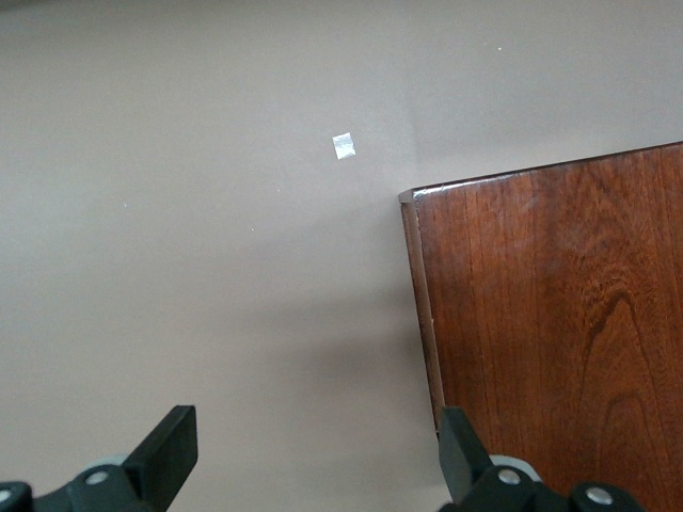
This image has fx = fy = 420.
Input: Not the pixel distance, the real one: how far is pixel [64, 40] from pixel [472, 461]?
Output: They're about 68.5 centimetres apart.
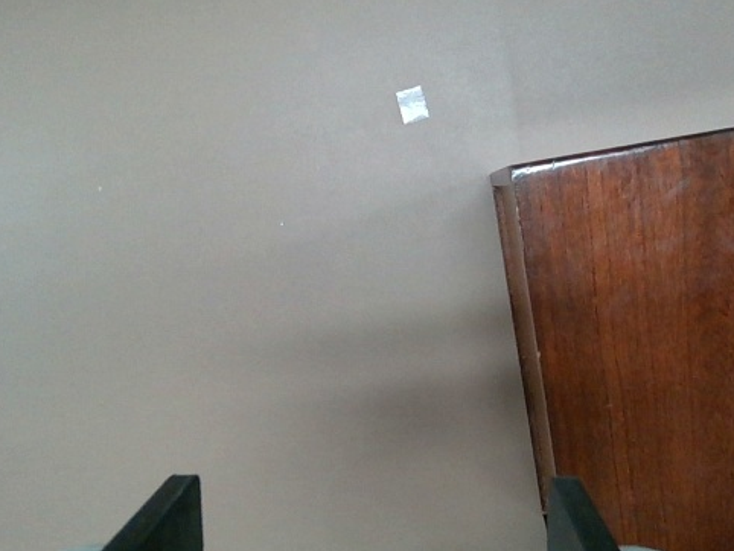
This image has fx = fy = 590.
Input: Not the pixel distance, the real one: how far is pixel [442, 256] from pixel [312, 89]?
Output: They're about 19.5 centimetres apart.
